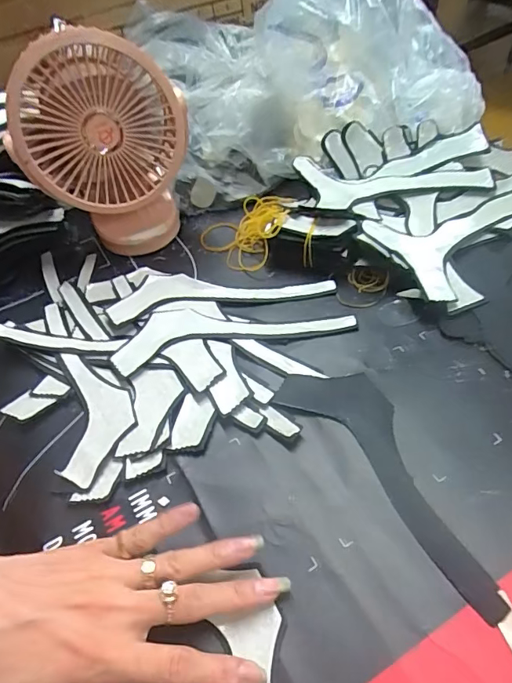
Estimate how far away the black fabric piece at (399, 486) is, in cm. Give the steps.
Endpoints: (284, 379), (509, 613)
True size ≈ 20.6 cm
Apparent size = sqrt((509 - 284)^2 + (613 - 379)^2) = 325 px
Focal length ≈ 460 px
Depth = focal length * true size / apparent size = 460 * 20.6 / 325 = 29.2 cm
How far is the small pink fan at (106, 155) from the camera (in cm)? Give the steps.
Endpoints: (109, 31), (110, 250)
True size ≈ 18.8 cm
Apparent size = sqrt((110 - 109)^2 + (250 - 31)^2) = 219 px
Depth = focal length * true size / apparent size = 460 * 18.8 / 219 = 39.5 cm
